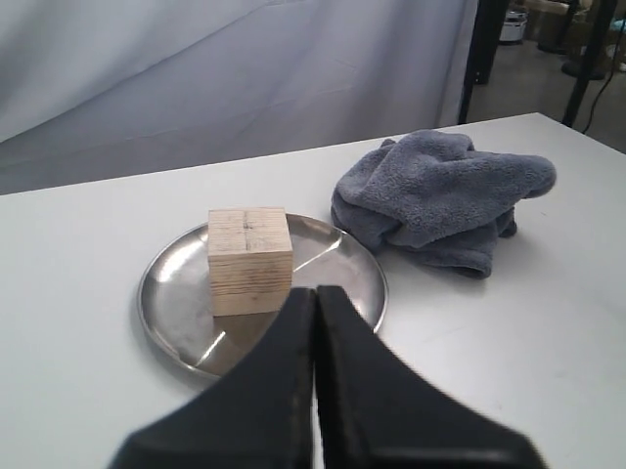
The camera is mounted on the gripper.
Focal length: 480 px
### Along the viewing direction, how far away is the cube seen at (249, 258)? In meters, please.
0.459 meters

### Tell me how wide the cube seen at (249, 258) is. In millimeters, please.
81 millimeters

